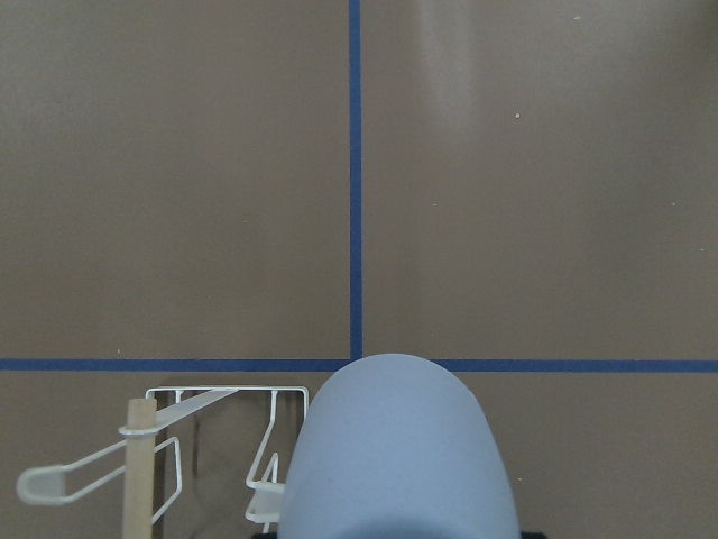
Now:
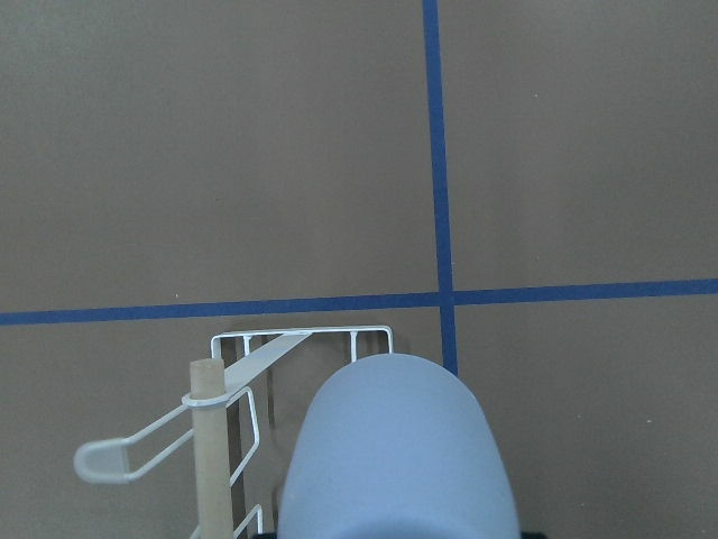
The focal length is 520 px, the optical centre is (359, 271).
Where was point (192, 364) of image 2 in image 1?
[130, 401]
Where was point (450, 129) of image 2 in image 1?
[366, 225]
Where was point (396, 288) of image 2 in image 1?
[314, 354]
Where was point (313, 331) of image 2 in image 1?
[239, 389]
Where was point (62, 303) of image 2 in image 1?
[8, 352]
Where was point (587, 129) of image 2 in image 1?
[473, 234]
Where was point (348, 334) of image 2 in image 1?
[269, 392]
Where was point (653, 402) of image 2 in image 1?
[522, 462]
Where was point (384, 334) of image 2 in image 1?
[301, 394]
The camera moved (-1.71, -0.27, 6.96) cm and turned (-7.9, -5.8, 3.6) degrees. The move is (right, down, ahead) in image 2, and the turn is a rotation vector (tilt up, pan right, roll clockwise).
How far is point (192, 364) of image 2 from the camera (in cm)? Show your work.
Same point in image 1: (130, 401)
Lens distortion: small
Corrected for the turn = (130, 401) rotated by (7.9, 5.8, -3.6) degrees = (201, 335)
Disparity in y = 335 - 364 = -29 px
Pixels from centre = 335 - 271 = 64 px
Depth = (focal length · move down - pixels from centre · move ahead) / disparity = (520 · (-0.27) - 64 · 6.96) / (-29) = (-140.4 - 445.44) / (-29) = -585.84 / (-29) = 20.2 cm
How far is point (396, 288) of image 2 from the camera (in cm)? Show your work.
Same point in image 1: (314, 354)
Lens distortion: small
Corrected for the turn = (314, 354) rotated by (7.9, 5.8, -3.6) degrees = (370, 282)
Disparity in x = 370 - 396 = -26 px
Pixels from centre = 370 - 359 = 11 px
Depth = (focal length · move right - pixels from centre · move ahead) / disparity = (520 · (-1.71) - 11 · 6.96) / (-26) = (-889.2 - 76.56) / (-26) = -965.76 / (-26) = 37.1 cm
